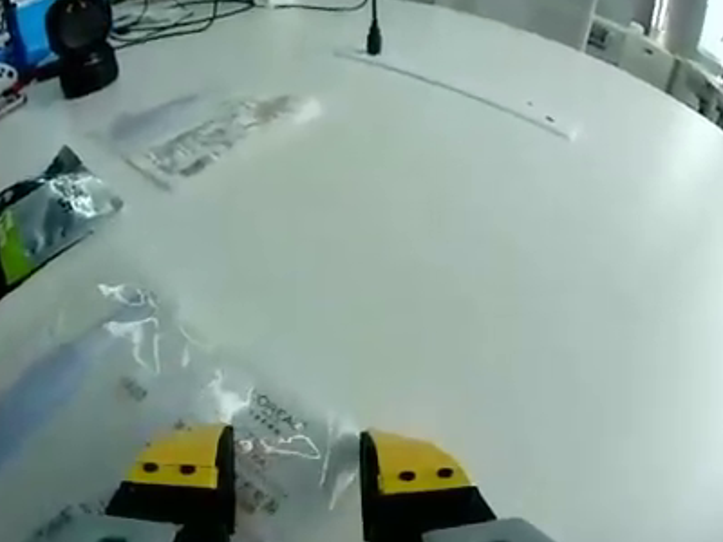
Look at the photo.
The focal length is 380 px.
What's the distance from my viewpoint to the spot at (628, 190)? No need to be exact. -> 261 mm.
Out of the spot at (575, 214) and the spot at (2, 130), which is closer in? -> The spot at (575, 214).
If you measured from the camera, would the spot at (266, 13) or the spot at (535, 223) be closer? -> The spot at (535, 223).
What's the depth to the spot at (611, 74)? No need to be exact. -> 554 mm.
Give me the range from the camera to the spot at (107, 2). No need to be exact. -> 296 mm.
